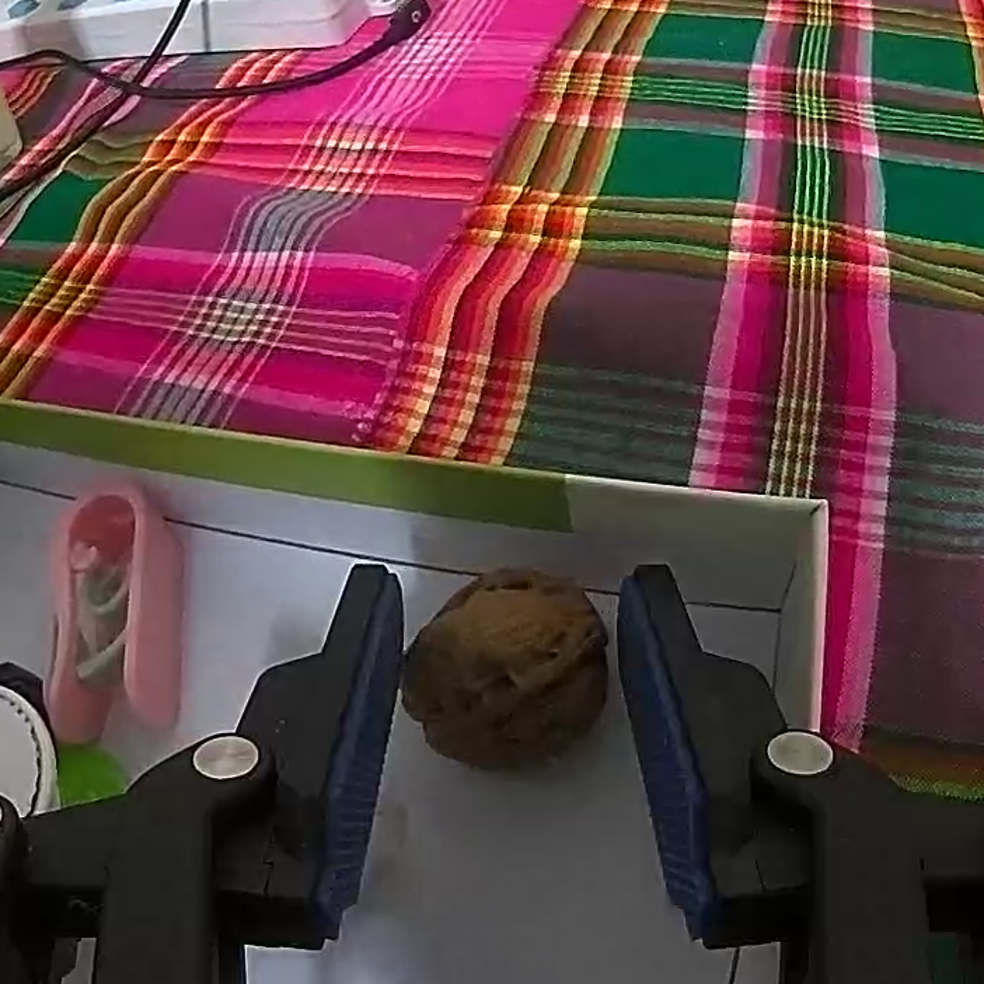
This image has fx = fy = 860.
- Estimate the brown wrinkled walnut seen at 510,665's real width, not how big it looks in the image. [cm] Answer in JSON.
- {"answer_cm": 3.1}
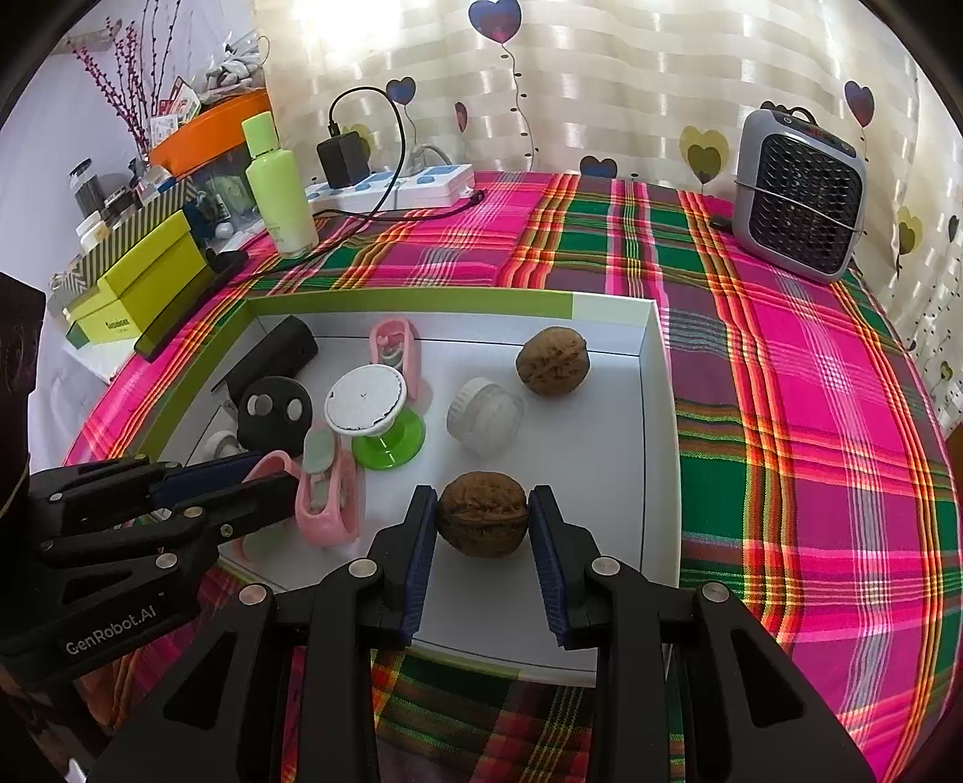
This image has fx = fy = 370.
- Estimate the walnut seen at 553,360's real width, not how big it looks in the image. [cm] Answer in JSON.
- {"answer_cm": 3.1}
